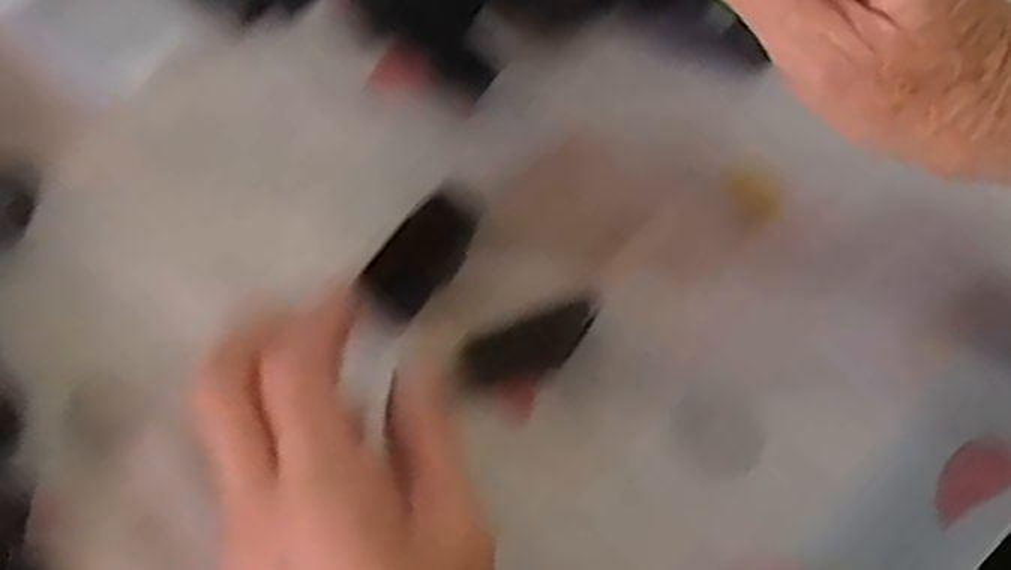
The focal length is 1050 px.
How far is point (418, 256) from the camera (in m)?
0.361
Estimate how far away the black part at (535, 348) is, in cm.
35.9
